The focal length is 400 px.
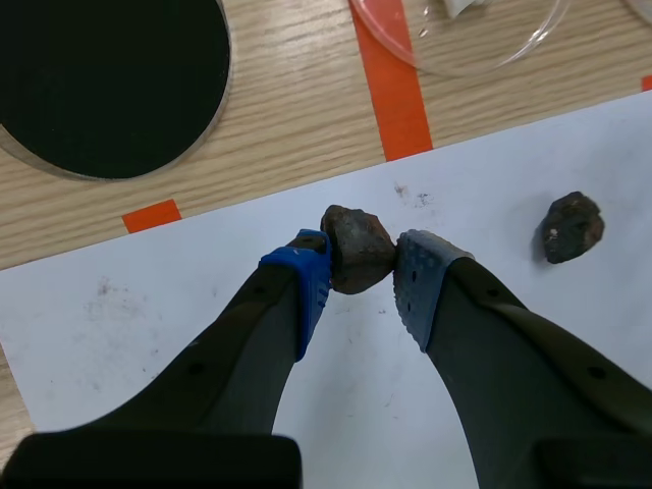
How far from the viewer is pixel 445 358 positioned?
0.379ft

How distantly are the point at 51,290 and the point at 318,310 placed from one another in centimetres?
10.1

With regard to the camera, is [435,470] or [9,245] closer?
[9,245]

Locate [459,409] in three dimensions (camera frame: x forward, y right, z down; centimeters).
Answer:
(11.0, 3.6, 4.3)

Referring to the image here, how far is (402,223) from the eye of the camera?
163 millimetres

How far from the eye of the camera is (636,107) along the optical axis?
0.554 feet

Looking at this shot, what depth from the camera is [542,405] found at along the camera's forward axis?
0.248 feet

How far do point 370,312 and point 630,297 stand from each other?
0.403 feet

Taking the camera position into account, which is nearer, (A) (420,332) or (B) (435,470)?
(A) (420,332)

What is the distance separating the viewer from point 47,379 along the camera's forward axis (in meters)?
0.152

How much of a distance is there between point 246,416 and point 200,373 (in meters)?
0.017

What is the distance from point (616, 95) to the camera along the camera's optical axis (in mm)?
167

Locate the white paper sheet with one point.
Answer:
[123,317]

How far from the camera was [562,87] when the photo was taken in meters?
0.163

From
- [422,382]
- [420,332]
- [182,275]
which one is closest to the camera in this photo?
[420,332]

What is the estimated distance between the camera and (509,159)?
0.165 meters

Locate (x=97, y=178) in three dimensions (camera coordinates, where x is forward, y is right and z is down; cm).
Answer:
(14.4, -8.4, -2.7)

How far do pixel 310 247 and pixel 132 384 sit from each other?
9.5 centimetres
